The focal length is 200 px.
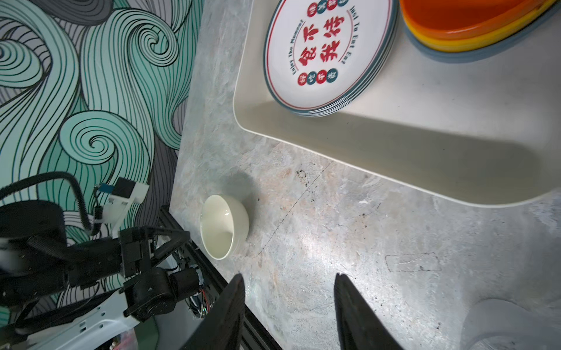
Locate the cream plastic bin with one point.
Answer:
(425, 169)

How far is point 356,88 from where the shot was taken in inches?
9.31

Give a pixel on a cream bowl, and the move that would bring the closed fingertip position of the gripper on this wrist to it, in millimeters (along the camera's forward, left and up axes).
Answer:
[223,225], offset (340, 142, -60)

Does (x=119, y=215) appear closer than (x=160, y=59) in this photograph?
Yes

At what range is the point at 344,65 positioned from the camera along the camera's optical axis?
26.2cm

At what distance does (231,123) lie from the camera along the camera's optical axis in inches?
18.12

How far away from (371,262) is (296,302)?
15.1 cm

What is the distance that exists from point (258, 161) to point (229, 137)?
0.382 ft

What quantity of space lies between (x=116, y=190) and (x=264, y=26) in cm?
35.0

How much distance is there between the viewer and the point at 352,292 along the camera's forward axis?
79mm

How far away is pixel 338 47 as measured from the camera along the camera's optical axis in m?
0.27

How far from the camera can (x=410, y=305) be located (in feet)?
0.76

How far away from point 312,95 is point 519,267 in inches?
10.88

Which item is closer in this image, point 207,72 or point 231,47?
point 231,47

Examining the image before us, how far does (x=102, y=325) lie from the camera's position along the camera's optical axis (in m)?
0.36

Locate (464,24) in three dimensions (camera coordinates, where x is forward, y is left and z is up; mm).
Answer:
(153, -137, 108)

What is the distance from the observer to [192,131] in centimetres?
57.5

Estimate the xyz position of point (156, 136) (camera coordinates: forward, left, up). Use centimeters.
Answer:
(61.9, 41.4, 10.8)
